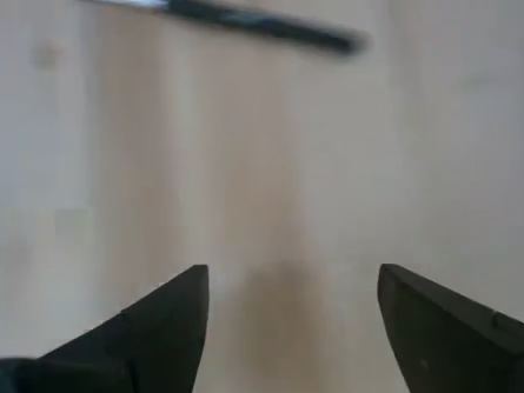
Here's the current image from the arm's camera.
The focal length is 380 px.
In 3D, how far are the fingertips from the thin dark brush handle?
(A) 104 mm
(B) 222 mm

(A) 104 mm

